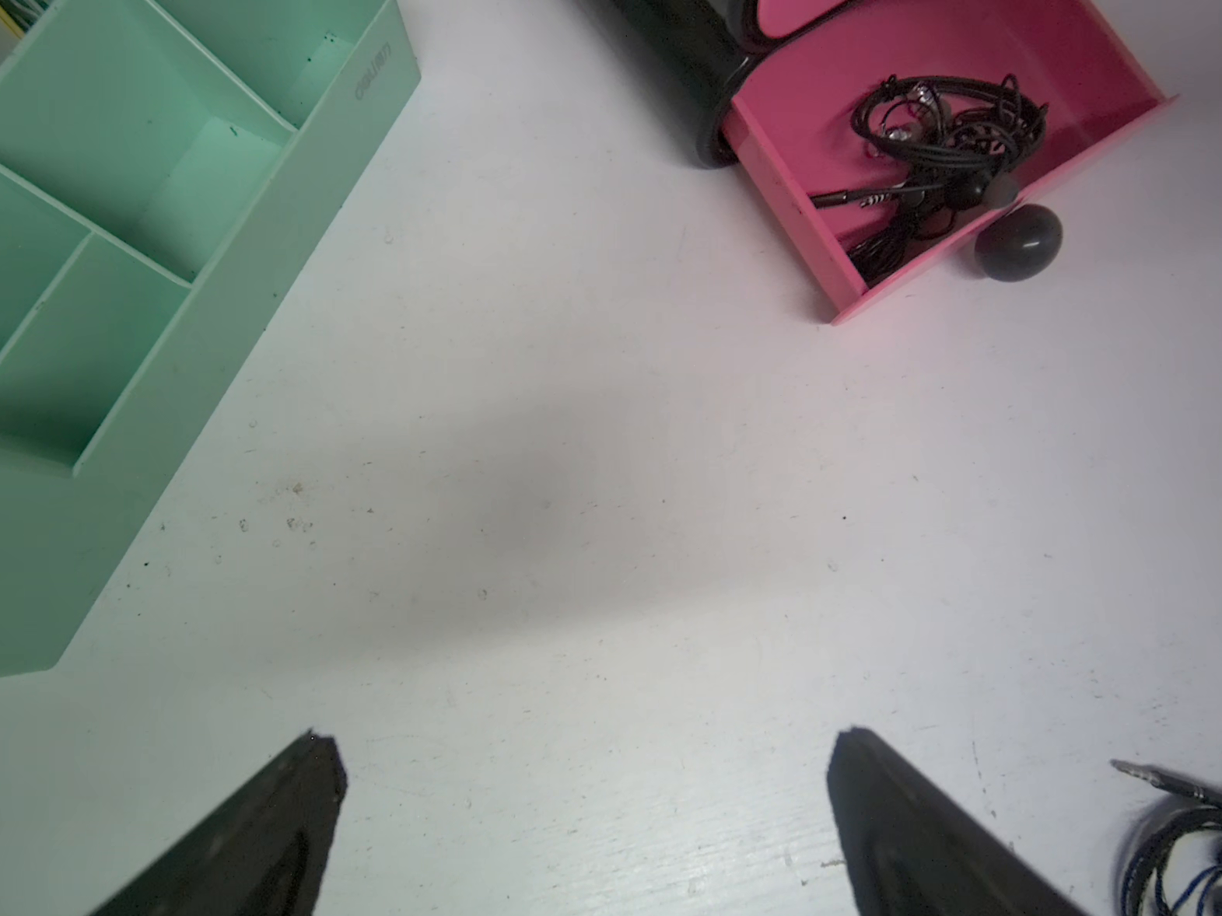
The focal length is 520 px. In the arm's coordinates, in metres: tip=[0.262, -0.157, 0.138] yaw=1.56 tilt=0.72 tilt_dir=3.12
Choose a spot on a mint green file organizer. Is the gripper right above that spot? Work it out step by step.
Mint green file organizer: pixel (75, 267)
Going straight down, the gripper lands at: (586, 668)
Error right in the image: about -0.188 m
Error up in the image: about 0.139 m
Image right, in the arm's axes = (cos(yaw), sin(yaw)) = (cos(1.56), sin(1.56)) = (0.011, 1.000)
Image up, in the arm's axes = (-sin(yaw), cos(yaw)) = (-1.000, 0.011)
Move = error right * image right + error up * image up = -0.188 * (0.011, 1.000) + 0.139 * (-1.000, 0.011) = (-0.141, -0.186) m
New position = tip + move = (0.262, -0.157) + (-0.141, -0.186) = (0.121, -0.343) m
Length of the move = sqrt((-0.141)^2 + (-0.186)^2) = 0.233 m
Lined up (within 0.02 m)? 0.233 >= 0.02, so no
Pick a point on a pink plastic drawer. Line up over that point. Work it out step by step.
Pink plastic drawer: pixel (1045, 40)
Going straight down, the gripper lands at: (586, 668)
Error right in the image: about 0.224 m
Error up in the image: about 0.271 m
Image right, in the arm's axes = (cos(yaw), sin(yaw)) = (cos(1.56), sin(1.56)) = (0.011, 1.000)
Image up, in the arm's axes = (-sin(yaw), cos(yaw)) = (-1.000, 0.011)
Move = error right * image right + error up * image up = 0.224 * (0.011, 1.000) + 0.271 * (-1.000, 0.011) = (-0.269, 0.227) m
New position = tip + move = (0.262, -0.157) + (-0.269, 0.227) = (-0.007, 0.070) m
Length of the move = sqrt((-0.269)^2 + 0.227^2) = 0.352 m
Already lined up (within 0.02 m)? 0.352 >= 0.02, so no
